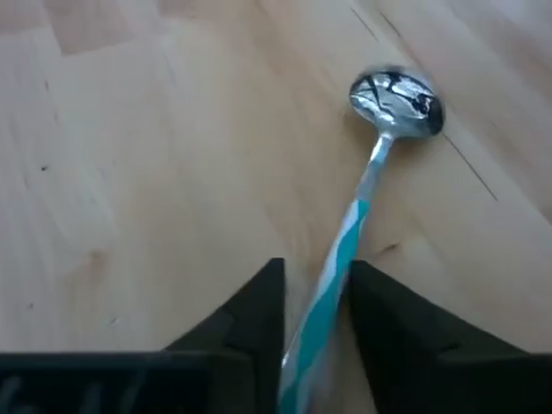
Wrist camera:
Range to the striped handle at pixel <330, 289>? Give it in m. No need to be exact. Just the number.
0.10
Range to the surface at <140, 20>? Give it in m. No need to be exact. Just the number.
0.15
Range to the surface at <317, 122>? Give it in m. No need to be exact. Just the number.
0.14
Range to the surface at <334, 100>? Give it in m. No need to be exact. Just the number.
0.14
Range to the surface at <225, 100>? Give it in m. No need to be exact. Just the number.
0.14
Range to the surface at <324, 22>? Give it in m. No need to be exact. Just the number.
0.16
